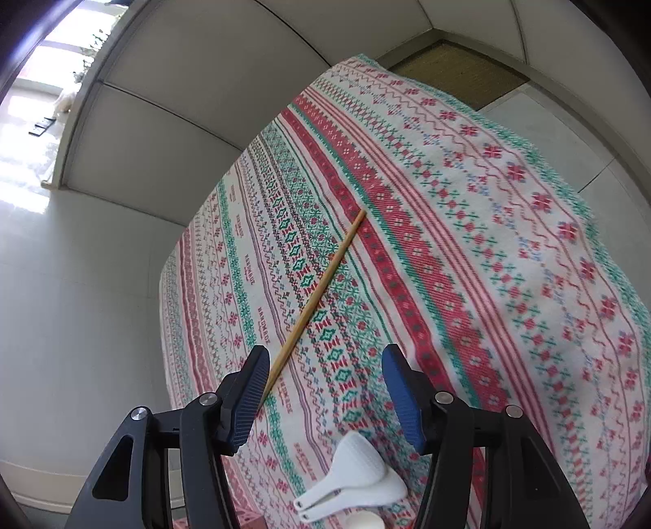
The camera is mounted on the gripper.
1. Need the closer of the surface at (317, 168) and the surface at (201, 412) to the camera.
Comparing how far the surface at (317, 168) and the surface at (201, 412) are from the camera, the nearer is the surface at (201, 412).
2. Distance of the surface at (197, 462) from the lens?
From the lens, the surface at (197, 462) is about 1.8 in away.
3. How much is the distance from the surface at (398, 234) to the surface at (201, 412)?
The direct distance between the surface at (398, 234) and the surface at (201, 412) works out to 6.6 in.
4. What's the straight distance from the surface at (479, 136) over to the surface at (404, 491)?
The estimated distance from the surface at (404, 491) to the surface at (479, 136) is 10.7 in.
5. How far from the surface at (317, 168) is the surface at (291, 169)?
The distance separating the surface at (291, 169) and the surface at (317, 168) is roughly 1.6 in.
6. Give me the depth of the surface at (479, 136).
The surface at (479, 136) appears at a camera distance of 5.7 in.
